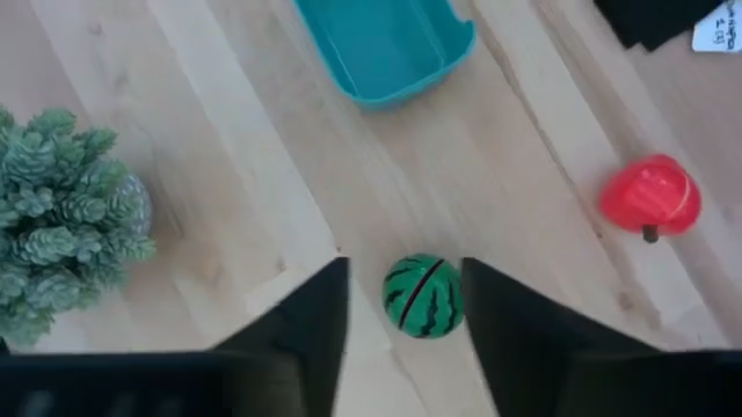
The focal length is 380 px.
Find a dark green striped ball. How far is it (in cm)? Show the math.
Pixel: (423, 302)
Endpoints: (423, 254), (423, 337)
Apparent size = 337 − 254 = 83 px
Physical size ≈ 5.6 cm
Distance = focal length × physical size / apparent size = 380 × 5.6 / 83 = 25.6 cm
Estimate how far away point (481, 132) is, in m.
0.30
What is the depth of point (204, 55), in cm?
31.7
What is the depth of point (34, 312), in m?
0.22
